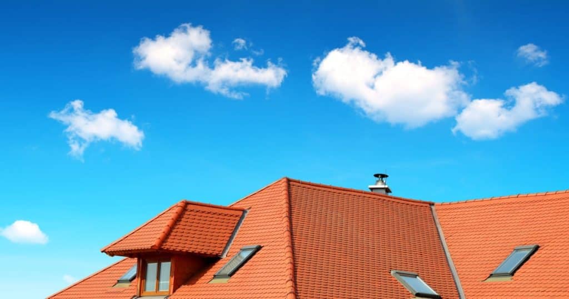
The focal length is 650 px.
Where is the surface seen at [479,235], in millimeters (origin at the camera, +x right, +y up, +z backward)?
(7426, -3294, -24688)

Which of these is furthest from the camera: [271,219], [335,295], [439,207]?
[439,207]

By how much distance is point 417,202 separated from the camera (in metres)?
27.6

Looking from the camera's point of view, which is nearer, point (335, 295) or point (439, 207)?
point (335, 295)

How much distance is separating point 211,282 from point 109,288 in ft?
20.1

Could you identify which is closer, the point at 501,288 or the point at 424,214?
the point at 501,288

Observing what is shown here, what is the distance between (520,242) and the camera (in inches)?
910

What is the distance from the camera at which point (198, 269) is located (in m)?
22.8

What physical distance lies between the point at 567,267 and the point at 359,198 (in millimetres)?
8271

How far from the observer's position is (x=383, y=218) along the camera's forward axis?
25328 millimetres

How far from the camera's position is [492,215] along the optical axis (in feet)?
84.0

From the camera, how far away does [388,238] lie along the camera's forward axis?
23.9 meters

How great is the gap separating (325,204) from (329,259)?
3.76 m

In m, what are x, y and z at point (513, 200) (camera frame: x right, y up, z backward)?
(9.12, -2.05, -25.81)

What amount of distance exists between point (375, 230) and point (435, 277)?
2899 mm

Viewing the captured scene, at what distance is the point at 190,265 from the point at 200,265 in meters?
0.41

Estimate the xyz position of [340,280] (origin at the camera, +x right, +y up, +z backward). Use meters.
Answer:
(1.78, -4.14, -20.47)

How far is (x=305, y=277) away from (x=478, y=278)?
21.1 ft

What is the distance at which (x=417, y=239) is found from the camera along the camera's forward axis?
24656 mm

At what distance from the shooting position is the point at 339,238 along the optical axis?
22.9m

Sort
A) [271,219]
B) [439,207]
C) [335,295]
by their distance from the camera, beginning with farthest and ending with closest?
[439,207]
[271,219]
[335,295]

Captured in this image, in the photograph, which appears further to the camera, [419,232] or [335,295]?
[419,232]

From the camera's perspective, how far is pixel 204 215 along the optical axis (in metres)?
24.2
